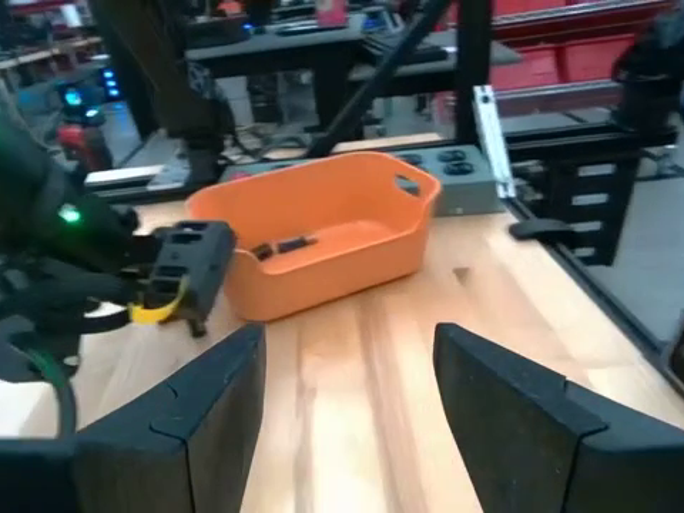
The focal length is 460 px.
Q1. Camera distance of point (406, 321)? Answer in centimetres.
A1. Its depth is about 37.6 cm.

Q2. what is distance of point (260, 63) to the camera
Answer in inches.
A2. About 40.4 in.

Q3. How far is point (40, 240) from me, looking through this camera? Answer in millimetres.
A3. I'd say 222 mm.

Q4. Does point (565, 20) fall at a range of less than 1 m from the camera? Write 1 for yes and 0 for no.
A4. 0

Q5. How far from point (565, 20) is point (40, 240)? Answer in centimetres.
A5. About 262.7 cm apart.

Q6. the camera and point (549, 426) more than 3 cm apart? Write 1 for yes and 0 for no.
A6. 1

